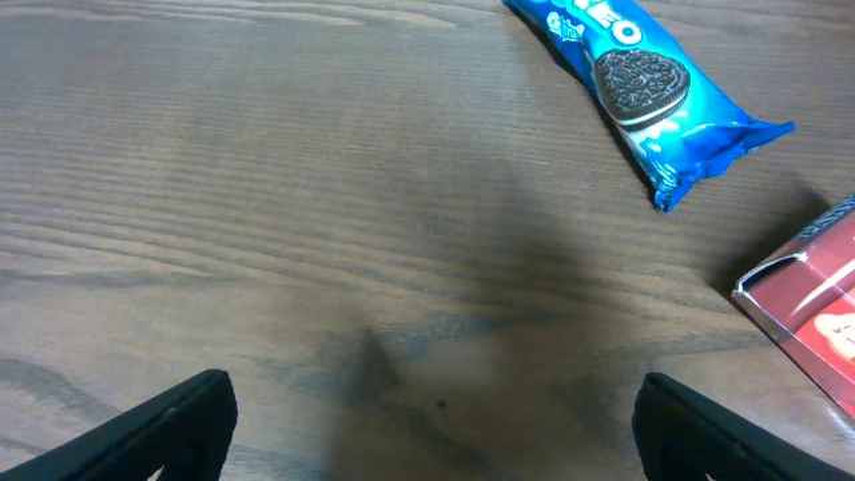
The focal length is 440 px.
From the lens, the blue Oreo wrapper is about 7 inches away.
The sideways correction needed to align the end effector with the red Meiji panda box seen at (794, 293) is 5 inches to the right.
Seen from the wrist camera, the blue Oreo wrapper is offset from the fingertips by 4 inches to the right.
The approach-axis offset between the TCP and the red Meiji panda box is 2 inches.
